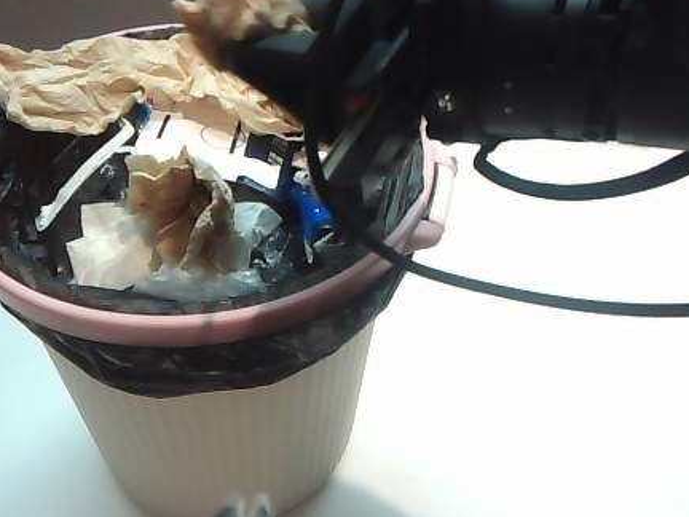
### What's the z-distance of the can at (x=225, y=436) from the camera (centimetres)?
39.1 centimetres from the camera.

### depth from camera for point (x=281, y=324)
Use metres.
Somewhere near 0.303 metres.

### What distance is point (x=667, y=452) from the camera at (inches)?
Its depth is about 21.9 inches.

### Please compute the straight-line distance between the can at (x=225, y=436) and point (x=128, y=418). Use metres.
About 0.053 metres apart.

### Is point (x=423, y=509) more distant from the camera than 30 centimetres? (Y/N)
Y

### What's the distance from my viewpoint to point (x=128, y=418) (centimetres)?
Roughly 38.5 centimetres from the viewpoint.

